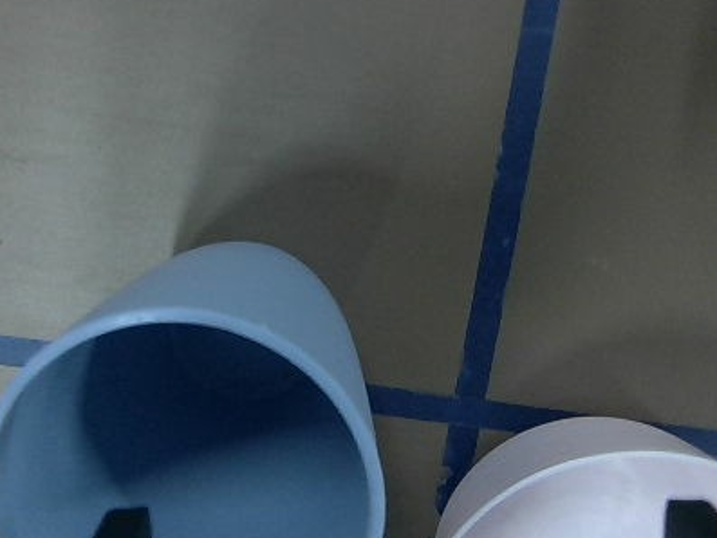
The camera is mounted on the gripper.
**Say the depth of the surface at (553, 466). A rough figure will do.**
around 23cm

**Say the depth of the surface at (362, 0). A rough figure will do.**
around 23cm

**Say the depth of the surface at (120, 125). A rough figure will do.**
around 24cm

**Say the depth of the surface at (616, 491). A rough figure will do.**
around 27cm

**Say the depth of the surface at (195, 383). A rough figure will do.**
around 26cm

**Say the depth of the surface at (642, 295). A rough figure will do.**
around 26cm

